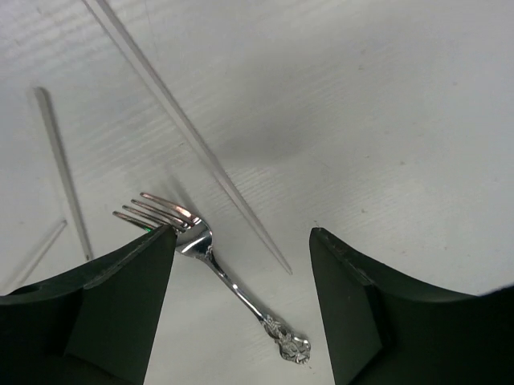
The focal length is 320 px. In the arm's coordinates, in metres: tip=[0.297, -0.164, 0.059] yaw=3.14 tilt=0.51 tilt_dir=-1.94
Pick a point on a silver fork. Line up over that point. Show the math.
Silver fork: pixel (218, 269)
Spot straight below the gripper: (230, 196)
Offset right in the picture ≈ -0.009 m
Offset up in the picture ≈ -0.053 m
Picture right, in the arm's axes = (cos(yaw), sin(yaw)) = (cos(3.14), sin(3.14)) = (-1.000, 0.002)
Picture up, in the arm's axes = (-sin(yaw), cos(yaw)) = (-0.002, -1.000)
Move = offset right · picture right + offset up · picture up = -0.009 · (-1.000, 0.002) + (-0.053) · (-0.002, -1.000) = (0.009, 0.053) m
Goal = tip + move = (0.297, -0.164) + (0.009, 0.053) = (0.306, -0.111) m
Length of the move = √(0.009² + 0.053²) = 0.054 m
Lined up before the move (within 0.02 m)? 0.054 ≥ 0.02, so no
